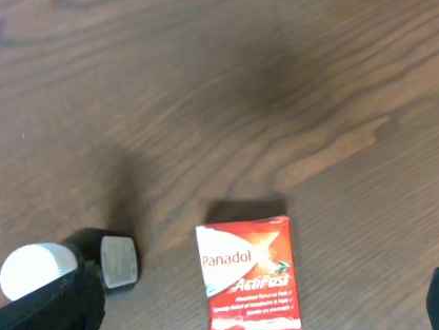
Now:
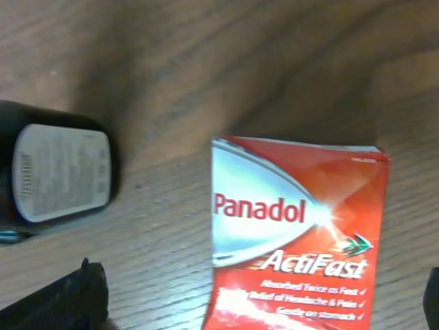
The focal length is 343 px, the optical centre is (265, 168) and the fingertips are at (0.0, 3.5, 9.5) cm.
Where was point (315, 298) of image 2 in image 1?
[266, 301]
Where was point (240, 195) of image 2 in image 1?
[215, 254]
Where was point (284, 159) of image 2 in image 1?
[235, 230]
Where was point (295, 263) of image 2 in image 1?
[251, 284]
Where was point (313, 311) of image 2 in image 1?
[266, 309]
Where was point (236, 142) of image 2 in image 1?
[209, 226]
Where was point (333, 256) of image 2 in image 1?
[270, 276]
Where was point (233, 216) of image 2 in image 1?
[213, 265]
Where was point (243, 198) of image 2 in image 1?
[217, 255]
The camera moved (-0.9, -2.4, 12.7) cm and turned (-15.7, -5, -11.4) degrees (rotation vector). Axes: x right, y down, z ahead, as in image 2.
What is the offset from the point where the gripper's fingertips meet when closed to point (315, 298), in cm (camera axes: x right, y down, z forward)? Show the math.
Same point in image 1: (266, 301)
Lens distortion: small
Without the rotation = (266, 301) rotated by (15.7, 5, 11.4) degrees = (279, 202)
Disparity in y = 202 - 298 = -96 px
Pixels from centre = 202 - 168 = 34 px
Depth = (focal length * move down - pixels from centre * move ahead) / disparity = (343 * (-2.4) - 34 * 12.7) / (-96) = (-823.2 - 431.8) / (-96) = -1255 / (-96) = 13.1 cm
Right of the camera = (x - centre x) * depth / focal length = (315 - 265) * 13.1 / 343 = 1.9 cm
Down from the camera = (y - centre y) * depth / focal length = (298 - 168) * 13.1 / 343 = 5.0 cm
Offset = (right, down, depth) - fingertips = (1.9, 5.0, 13.1) - (0.0, 3.5, 9.5) = (1.9, 1.5, 3.6) cm
Between the fingers? no
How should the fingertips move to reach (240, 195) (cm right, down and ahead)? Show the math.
Same point in image 1: (215, 254)
Lens distortion: small
Without the rotation = (215, 254) rotated by (15.7, 5, 11.4) degrees = (240, 150)
Disparity in y = 150 - 195 = -45 px
Pixels from centre = 150 - 168 = -18 px
Depth = (focal length * move down - pixels from centre * move ahead) / disparity = (343 * (-2.4) - (-18) * 12.7) / (-45) = (-823.2 - (-228.6)) / (-45) = -594.6 / (-45) = 13.2 cm
Right of the camera = (x - centre x) * depth / focal length = (240 - 265) * 13.2 / 343 = -1.0 cm
Down from the camera = (y - centre y) * depth / focal length = (195 - 168) * 13.2 / 343 = 1.0 cm
Offset = (right, down, depth) - fingertips = (-1.0, 1.0, 13.2) - (0.0, 3.5, 9.5) = (-1.0, -2.5, 3.7) cm
Between the fingers? no
